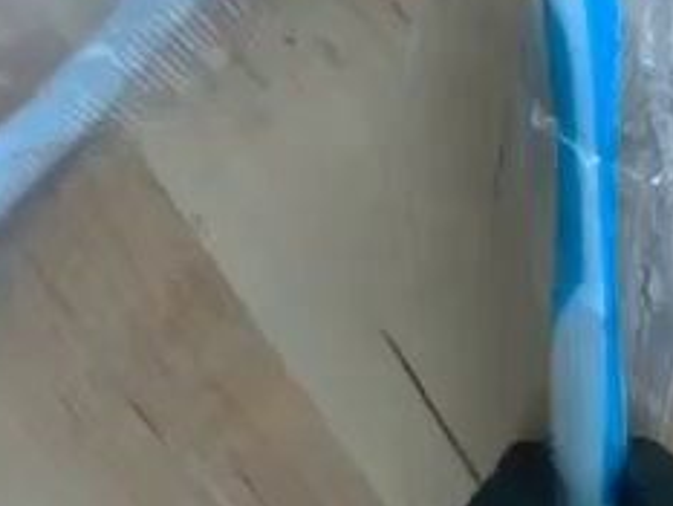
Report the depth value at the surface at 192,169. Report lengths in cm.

It's about 10 cm away.

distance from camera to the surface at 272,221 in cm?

Its depth is about 10 cm.

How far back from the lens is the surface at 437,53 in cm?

About 9 cm from the camera.

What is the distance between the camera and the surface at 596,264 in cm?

Roughly 9 cm from the viewpoint.

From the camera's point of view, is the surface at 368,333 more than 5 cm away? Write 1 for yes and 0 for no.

1

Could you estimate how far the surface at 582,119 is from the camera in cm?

9 cm from the camera.

